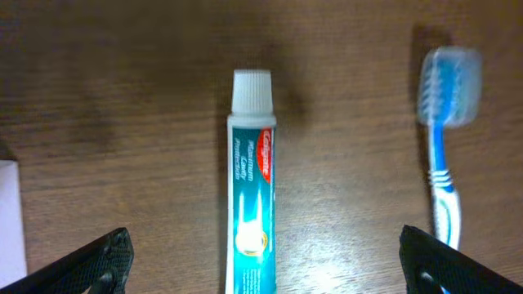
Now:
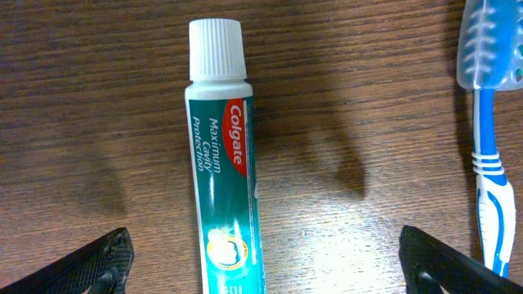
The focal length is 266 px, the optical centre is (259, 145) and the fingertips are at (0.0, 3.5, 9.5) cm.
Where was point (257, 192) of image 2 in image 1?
[274, 196]
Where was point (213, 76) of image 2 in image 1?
[251, 111]
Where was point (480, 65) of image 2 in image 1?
[433, 107]
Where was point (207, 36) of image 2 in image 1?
[248, 83]
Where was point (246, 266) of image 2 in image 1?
[264, 254]
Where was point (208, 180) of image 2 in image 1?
[242, 186]
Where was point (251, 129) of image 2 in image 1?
[274, 149]
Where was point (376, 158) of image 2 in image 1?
[361, 172]
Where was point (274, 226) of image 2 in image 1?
[283, 224]
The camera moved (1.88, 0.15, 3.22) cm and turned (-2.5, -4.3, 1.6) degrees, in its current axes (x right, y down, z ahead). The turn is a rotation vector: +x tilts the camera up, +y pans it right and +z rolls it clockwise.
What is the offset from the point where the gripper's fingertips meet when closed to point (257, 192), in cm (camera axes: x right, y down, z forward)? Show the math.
Match in image 1: (274, 196)
Lens distortion: small
With the camera's turn undone = (274, 196) rotated by (2.5, 4.3, -1.6) degrees = (295, 184)
Disparity in x = 295 - 257 = 38 px
Pixels from centre = 295 - 259 = 36 px
Depth = (focal length · move right - pixels from centre · move ahead) / disparity = (266 · 1.88 - 36 · 3.22) / 38 = (500.08 - 115.92) / 38 = 384.16 / 38 = 10.1 cm
Right of the camera = (x - centre x) · depth / focal length = (257 - 259) · 10.1 / 266 = -0.1 cm
Down from the camera = (y - centre y) · depth / focal length = (192 - 145) · 10.1 / 266 = 1.8 cm
Offset = (right, down, depth) - fingertips = (-0.1, 1.8, 10.1) - (0.0, 3.5, 9.5) = (-0.1, -1.7, 0.6) cm
Would the fingertips close on that exact spot? maybe
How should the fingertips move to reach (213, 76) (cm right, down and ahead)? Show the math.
Match in image 1: (251, 111)
Lens distortion: small
With the camera's turn undone = (251, 111) rotated by (2.5, 4.3, -1.6) degrees = (270, 99)
Disparity in x = 270 - 213 = 57 px
Pixels from centre = 270 - 259 = 11 px
Depth = (focal length · move right - pixels from centre · move ahead) / disparity = (266 · 1.88 - 11 · 3.22) / 57 = (500.08 - 35.42) / 57 = 464.66 / 57 = 8.2 cm
Right of the camera = (x - centre x) · depth / focal length = (213 - 259) · 8.2 / 266 = -1.4 cm
Down from the camera = (y - centre y) · depth / focal length = (76 - 145) · 8.2 / 266 = -2.1 cm
Offset = (right, down, depth) - fingertips = (-1.4, -2.1, 8.2) - (0.0, 3.5, 9.5) = (-1.4, -5.6, -1.3) cm
Would the fingertips close on that exact spot? no
